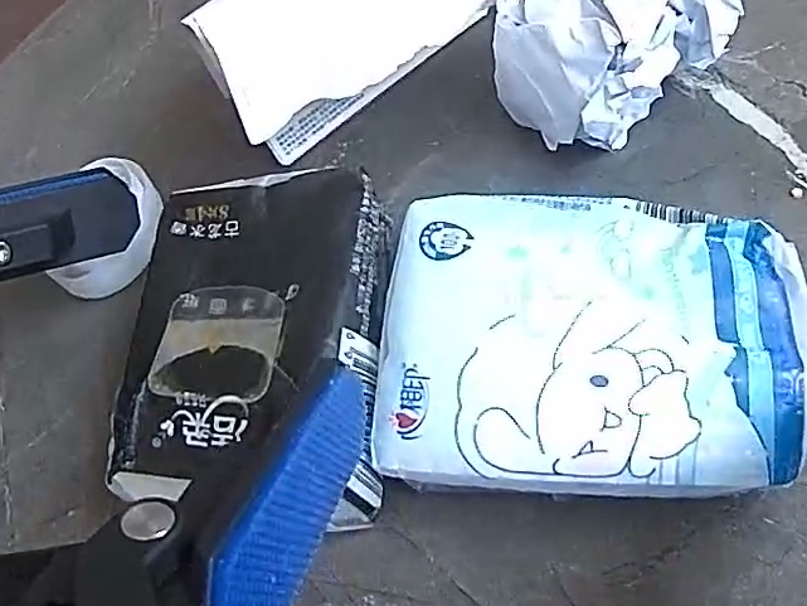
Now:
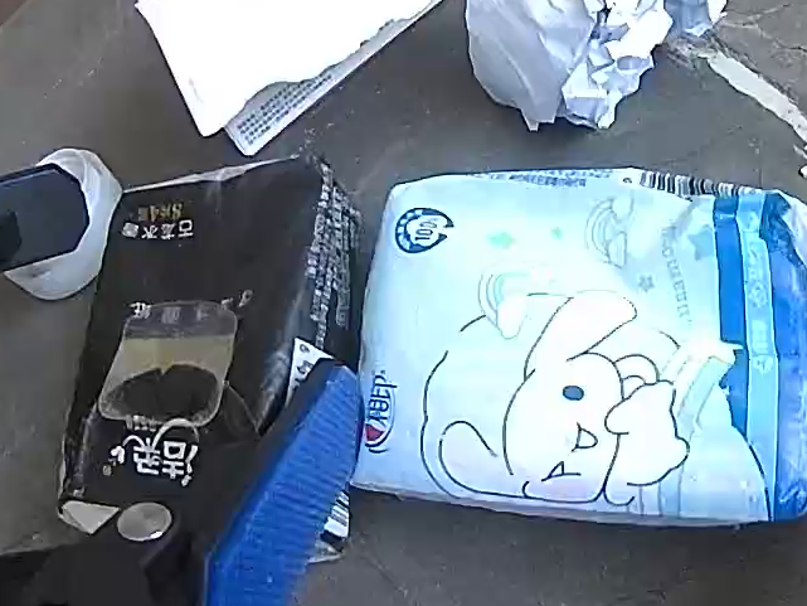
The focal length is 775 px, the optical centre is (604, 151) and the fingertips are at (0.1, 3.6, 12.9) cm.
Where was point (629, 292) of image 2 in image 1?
[636, 299]
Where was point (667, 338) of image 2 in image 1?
[678, 335]
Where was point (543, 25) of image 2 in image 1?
[565, 56]
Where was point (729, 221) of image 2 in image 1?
[719, 244]
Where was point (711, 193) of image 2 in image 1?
[701, 221]
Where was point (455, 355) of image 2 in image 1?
[485, 350]
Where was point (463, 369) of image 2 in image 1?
[495, 362]
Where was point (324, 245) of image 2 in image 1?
[365, 245]
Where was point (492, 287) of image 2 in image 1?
[519, 290]
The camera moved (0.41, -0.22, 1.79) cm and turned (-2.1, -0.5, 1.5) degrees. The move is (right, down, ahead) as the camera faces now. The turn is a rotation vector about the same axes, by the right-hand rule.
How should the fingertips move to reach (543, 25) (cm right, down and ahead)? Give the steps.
Match in image 1: (565, 56)
Lens distortion: small
With the camera's turn undone = (565, 56) rotated by (2.1, 0.5, -1.5) degrees = (569, 28)
Parallax in x = 569 − 543 = 26 px
Pixels from centre = 569 − 604 = -35 px
Depth = (focal length × move right − pixels from centre × move ahead) / parallax = (775 × 0.41 − (-35) × 1.79) / 26 = (317.75 − (-62.65)) / 26 = 380.4 / 26 = 14.6 cm
Right of the camera = (x − centre x) × depth / focal length = (543 − 604) × 14.6 / 775 = -1.1 cm
Down from the camera = (y − centre y) × depth / focal length = (25 − 151) × 14.6 / 775 = -2.4 cm
Offset = (right, down, depth) − fingertips = (-1.1, -2.4, 14.6) − (0.1, 3.6, 12.9) = (-1.2, -6.0, 1.7) cm
Between the fingers? no
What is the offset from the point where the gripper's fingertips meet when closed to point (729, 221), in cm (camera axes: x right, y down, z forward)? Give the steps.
Match in image 1: (719, 244)
Lens distortion: small
With the camera's turn undone = (719, 244) rotated by (2.1, 0.5, -1.5) degrees = (728, 212)
Parallax in y = 212 − 221 = -9 px, too small to triangulate
Estimated depth ≈ 12.4 cm
Right of the camera = (x − centre x) × depth / focal length = (729 − 604) × 12.4 / 775 = 2.0 cm
Down from the camera = (y − centre y) × depth / focal length = (221 − 151) × 12.4 / 775 = 1.1 cm
Offset = (right, down, depth) − fingertips = (2.0, 1.1, 12.4) − (0.1, 3.6, 12.9) = (1.9, -2.5, -0.5) cm
Between the fingers? no
